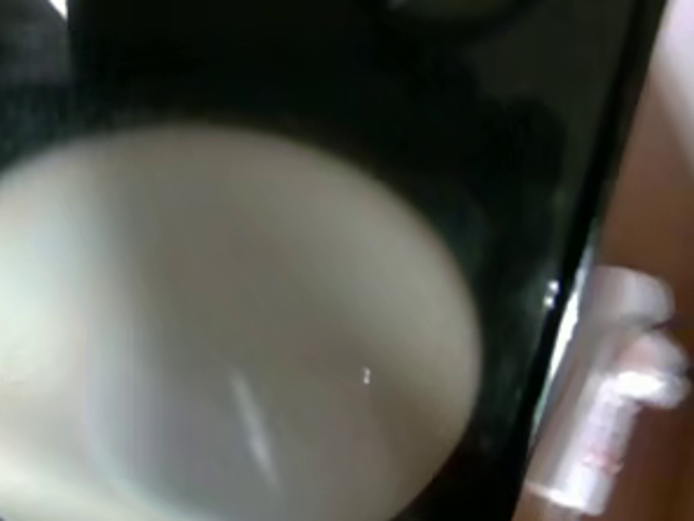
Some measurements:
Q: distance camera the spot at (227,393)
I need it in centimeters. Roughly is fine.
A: 8 cm
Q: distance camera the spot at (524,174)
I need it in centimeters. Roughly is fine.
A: 8 cm
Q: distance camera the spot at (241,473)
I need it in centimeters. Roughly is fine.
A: 9 cm
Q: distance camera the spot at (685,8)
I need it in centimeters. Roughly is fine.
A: 67 cm
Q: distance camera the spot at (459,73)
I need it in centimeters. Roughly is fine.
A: 7 cm
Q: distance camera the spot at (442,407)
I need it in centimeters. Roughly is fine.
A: 9 cm
